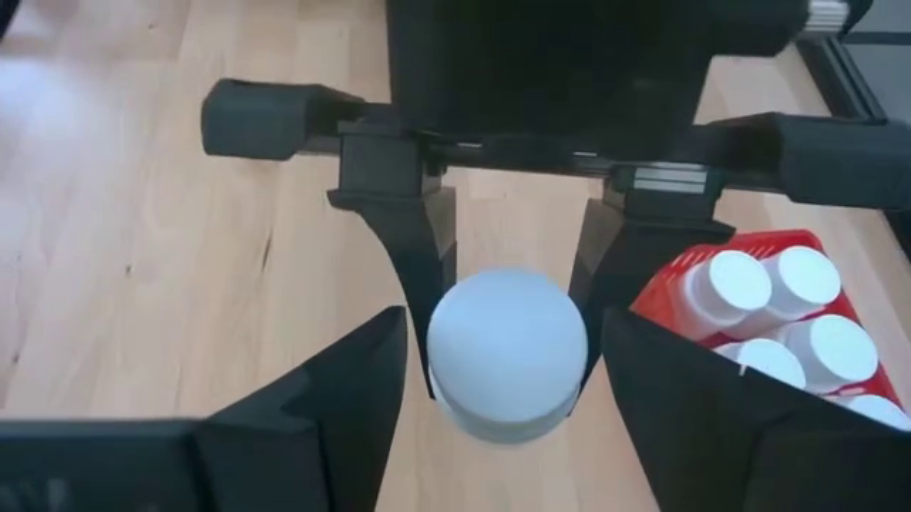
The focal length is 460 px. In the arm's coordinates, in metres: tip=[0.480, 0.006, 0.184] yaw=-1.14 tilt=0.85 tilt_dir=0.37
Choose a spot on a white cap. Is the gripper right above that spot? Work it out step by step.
White cap: pixel (507, 340)
Spot straight below the gripper: (499, 333)
Gap right in the image ≈ 0.001 m
Gap up in the image ≈ -0.004 m
Image right, in the arm's axes = (cos(yaw), sin(yaw)) = (cos(-1.14), sin(-1.14)) = (0.418, -0.909)
Image up, in the arm's axes = (-sin(yaw), cos(yaw)) = (0.909, 0.418)
Move = gap right × image right + gap up × image up = 0.001 × (0.418, -0.909) + (-0.004) × (0.909, 0.418) = (-0.003, -0.003) m
Target = tip + move = (0.480, 0.006) + (-0.003, -0.003) = (0.477, 0.003) m
Length of the move = √((-0.003)² + (-0.003)²) = 0.004 m
Lined up (within 0.02 m)? 0.004 < 0.02, so yes
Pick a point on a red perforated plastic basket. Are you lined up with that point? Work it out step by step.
Red perforated plastic basket: pixel (763, 243)
Spot straight below the gripper: (499, 333)
Gap right in the image ≈ 0.189 m
Gap up in the image ≈ 0.105 m
Image right, in the arm's axes = (cos(yaw), sin(yaw)) = (cos(-1.14), sin(-1.14)) = (0.418, -0.909)
Image up, in the arm's axes = (-sin(yaw), cos(yaw)) = (0.909, 0.418)
Move = gap right × image right + gap up × image up = 0.189 × (0.418, -0.909) + 0.105 × (0.909, 0.418) = (0.174, -0.128) m
Target = tip + move = (0.480, 0.006) + (0.174, -0.128) = (0.654, -0.122) m
Length of the move = √(0.174² + (-0.128)²) = 0.216 m
Lined up (within 0.02 m)? 0.216 ≥ 0.02, so no
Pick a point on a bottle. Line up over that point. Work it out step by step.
Bottle: pixel (802, 270)
Spot straight below the gripper: (499, 333)
Gap right in the image ≈ 0.194 m
Gap up in the image ≈ 0.080 m
Image right, in the arm's axes = (cos(yaw), sin(yaw)) = (cos(-1.14), sin(-1.14)) = (0.418, -0.909)
Image up, in the arm's axes = (-sin(yaw), cos(yaw)) = (0.909, 0.418)
Move = gap right × image right + gap up × image up = 0.194 × (0.418, -0.909) + 0.080 × (0.909, 0.418) = (0.154, -0.143) m
Target = tip + move = (0.480, 0.006) + (0.154, -0.143) = (0.634, -0.137) m
Length of the move = √(0.154² + (-0.143)²) = 0.210 m
Lined up before the move (within 0.02 m)? 0.210 ≥ 0.02, so no
